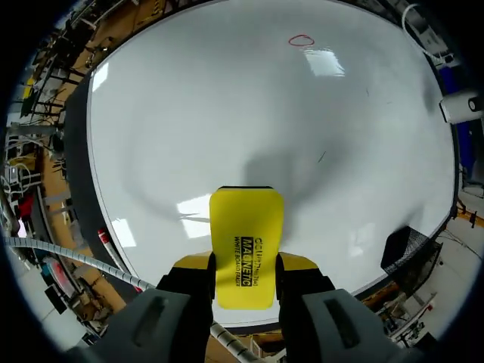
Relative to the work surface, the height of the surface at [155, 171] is 0.0 cm.
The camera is 17.0 cm above the work surface.
